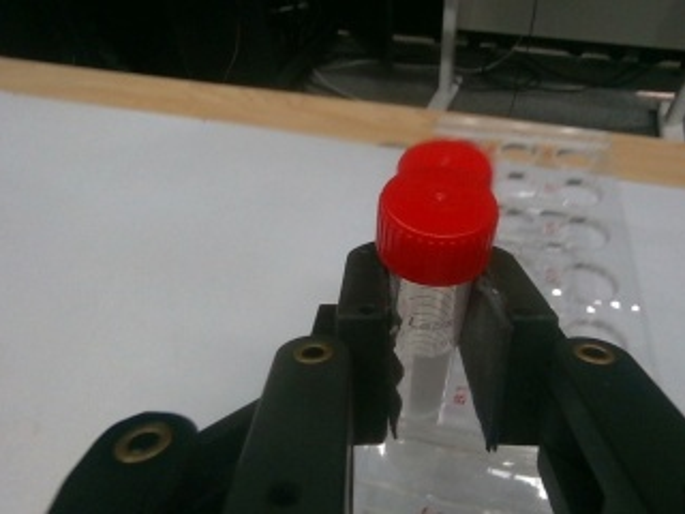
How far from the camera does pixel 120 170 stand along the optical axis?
0.341 m

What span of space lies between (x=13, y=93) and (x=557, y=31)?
1460mm

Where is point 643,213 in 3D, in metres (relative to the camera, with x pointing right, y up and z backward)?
(0.180, 0.026, -0.263)

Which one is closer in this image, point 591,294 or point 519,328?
point 519,328

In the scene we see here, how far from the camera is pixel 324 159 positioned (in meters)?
0.330

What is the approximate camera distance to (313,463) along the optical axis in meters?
0.050

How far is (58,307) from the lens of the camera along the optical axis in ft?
0.828

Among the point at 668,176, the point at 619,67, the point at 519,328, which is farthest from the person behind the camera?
the point at 619,67

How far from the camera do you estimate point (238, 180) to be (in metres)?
0.320

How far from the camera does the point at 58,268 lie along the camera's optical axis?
274mm

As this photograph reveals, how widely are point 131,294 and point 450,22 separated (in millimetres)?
1503

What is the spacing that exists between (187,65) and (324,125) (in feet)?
4.168

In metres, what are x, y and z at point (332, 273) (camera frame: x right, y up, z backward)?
(-0.004, -0.009, -0.252)

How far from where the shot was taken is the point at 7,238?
0.296 meters

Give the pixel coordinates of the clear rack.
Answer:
(570,258)

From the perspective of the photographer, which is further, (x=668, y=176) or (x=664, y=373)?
(x=668, y=176)

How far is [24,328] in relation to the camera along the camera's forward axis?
9.60 inches

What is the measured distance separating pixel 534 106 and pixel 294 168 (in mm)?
1520
